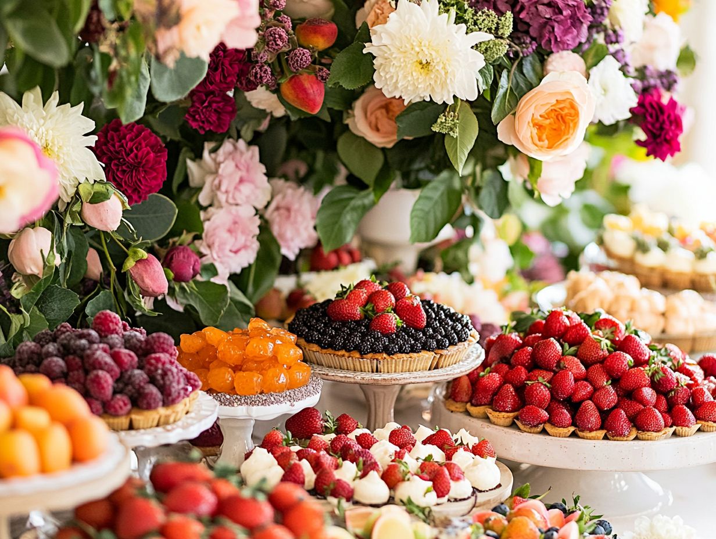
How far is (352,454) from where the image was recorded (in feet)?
3.46

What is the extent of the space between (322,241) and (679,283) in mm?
1031

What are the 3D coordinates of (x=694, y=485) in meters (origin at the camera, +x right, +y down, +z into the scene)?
(0.56, 0.36, 1.40)

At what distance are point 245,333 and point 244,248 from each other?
0.94 ft

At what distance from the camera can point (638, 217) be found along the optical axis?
2.34 m

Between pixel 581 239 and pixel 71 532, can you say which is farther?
pixel 581 239

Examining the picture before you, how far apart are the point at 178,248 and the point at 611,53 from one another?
0.82 m

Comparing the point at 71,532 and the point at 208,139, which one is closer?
the point at 71,532

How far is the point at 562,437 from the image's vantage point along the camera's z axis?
1.25m

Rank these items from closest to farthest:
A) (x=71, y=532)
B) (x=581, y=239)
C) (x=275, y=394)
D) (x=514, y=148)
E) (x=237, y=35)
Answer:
(x=71, y=532) → (x=237, y=35) → (x=275, y=394) → (x=514, y=148) → (x=581, y=239)

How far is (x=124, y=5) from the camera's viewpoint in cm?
83

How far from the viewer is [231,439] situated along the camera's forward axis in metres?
1.18

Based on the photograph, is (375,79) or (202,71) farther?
(375,79)

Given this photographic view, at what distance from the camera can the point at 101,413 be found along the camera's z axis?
0.86 meters

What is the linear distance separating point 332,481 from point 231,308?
0.50 m

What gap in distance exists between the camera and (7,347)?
3.37 ft

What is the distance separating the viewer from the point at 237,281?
154 centimetres

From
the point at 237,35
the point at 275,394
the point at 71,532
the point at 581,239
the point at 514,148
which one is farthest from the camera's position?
the point at 581,239

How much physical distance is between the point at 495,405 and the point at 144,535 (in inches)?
27.0

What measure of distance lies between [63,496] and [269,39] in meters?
0.75

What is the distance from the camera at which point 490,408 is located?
51.6 inches

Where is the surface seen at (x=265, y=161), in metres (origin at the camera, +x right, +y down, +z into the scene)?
(-0.18, -0.21, 1.59)

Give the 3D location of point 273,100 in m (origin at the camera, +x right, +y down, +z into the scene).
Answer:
(-0.14, -0.28, 1.40)
